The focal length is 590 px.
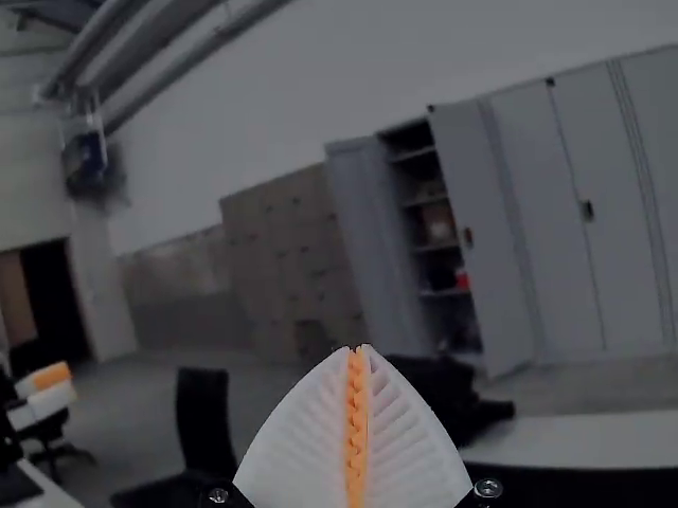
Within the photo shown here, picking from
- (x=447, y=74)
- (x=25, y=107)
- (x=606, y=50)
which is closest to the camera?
(x=606, y=50)

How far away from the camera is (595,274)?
3.327m

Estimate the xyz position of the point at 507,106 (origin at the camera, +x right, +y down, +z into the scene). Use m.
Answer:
(1.026, -1.010, 3.491)

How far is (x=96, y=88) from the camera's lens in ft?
21.208

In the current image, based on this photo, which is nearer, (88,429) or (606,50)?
(606,50)

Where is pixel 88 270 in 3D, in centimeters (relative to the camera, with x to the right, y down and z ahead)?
(-331.0, 7.1, 685.7)

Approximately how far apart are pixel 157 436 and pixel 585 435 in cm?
356.2

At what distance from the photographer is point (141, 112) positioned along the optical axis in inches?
246.07

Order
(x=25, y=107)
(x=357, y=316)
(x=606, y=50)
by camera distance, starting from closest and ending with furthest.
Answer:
(x=606, y=50), (x=357, y=316), (x=25, y=107)

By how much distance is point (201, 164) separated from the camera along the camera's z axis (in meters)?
5.671

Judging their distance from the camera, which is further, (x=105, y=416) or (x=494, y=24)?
(x=105, y=416)

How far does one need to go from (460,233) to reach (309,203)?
60.65 inches

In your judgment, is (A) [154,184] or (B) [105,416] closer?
(B) [105,416]

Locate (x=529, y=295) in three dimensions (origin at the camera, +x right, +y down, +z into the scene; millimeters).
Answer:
(1186, 201, 3658)

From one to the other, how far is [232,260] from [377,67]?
7.717 feet

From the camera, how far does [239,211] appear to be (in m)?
5.255

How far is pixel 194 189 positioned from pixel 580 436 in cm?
527.8

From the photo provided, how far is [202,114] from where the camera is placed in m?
5.530

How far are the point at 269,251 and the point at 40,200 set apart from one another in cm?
341.9

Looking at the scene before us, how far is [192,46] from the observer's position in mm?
5387

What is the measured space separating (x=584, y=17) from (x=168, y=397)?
4554 millimetres

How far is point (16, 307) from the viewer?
19.241ft

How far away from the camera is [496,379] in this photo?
3.659 meters
